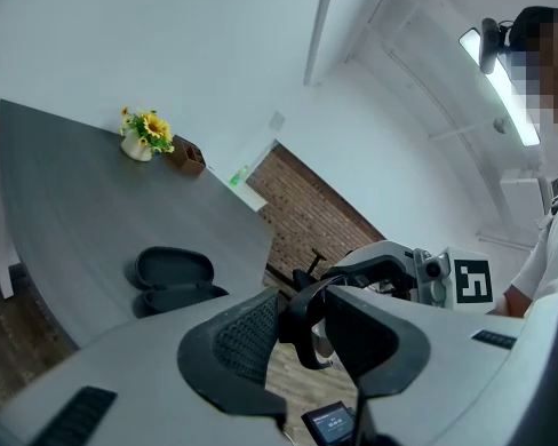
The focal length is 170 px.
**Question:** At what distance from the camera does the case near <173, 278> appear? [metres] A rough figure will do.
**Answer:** 0.3 m

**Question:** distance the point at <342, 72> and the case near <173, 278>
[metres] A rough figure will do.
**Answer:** 2.6 m

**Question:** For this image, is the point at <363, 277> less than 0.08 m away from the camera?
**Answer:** no

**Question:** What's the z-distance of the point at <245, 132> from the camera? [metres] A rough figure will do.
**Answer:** 1.5 m

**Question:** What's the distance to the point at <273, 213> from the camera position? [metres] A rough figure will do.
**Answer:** 2.2 m

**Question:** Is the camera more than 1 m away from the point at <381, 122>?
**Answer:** yes

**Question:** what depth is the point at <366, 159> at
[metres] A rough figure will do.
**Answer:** 1.8 m

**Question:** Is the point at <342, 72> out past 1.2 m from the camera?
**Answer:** yes

